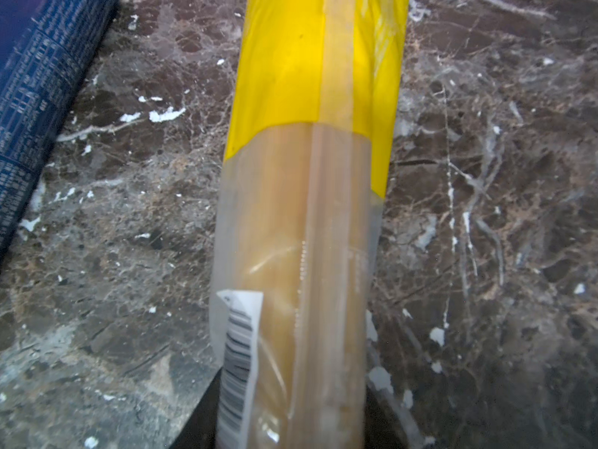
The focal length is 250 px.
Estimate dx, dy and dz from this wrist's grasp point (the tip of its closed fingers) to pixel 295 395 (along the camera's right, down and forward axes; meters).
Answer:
(0.006, -0.018, -0.038)

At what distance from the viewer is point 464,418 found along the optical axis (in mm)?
93

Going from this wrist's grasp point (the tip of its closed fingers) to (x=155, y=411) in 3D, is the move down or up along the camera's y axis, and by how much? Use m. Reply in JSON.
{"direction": "down", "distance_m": 0.019}

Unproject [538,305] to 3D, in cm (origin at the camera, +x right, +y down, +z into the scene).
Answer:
(9.2, 2.9, 10.2)

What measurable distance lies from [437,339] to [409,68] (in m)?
0.123

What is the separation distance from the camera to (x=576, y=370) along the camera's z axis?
0.312 ft

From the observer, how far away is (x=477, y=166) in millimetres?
119

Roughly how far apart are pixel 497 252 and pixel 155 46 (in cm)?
21.0

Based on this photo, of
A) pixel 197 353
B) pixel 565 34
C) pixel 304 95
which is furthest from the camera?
pixel 565 34

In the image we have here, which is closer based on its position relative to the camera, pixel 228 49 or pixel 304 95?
pixel 304 95

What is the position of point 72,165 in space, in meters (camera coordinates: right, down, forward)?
(-0.127, -0.031, 0.133)

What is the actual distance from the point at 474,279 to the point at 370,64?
0.288ft

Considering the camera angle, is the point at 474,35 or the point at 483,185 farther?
the point at 474,35

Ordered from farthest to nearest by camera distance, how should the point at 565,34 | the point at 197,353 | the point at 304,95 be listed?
the point at 565,34 > the point at 197,353 > the point at 304,95

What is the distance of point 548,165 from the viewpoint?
117 millimetres

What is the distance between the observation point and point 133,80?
0.147 metres

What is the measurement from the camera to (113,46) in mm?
156

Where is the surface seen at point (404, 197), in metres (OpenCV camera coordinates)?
(0.047, -0.011, 0.117)

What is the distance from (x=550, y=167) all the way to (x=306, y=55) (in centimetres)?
11.5

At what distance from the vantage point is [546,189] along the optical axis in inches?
4.50

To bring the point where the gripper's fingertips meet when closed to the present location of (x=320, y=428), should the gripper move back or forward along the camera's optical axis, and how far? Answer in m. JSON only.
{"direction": "back", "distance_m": 0.039}

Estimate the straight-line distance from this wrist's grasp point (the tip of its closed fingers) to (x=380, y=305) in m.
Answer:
0.047

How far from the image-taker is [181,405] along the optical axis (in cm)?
9.8

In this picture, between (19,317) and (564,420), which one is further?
(19,317)

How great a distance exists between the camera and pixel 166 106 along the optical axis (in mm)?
140

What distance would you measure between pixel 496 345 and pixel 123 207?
0.175 m

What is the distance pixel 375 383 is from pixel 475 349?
4.0 cm
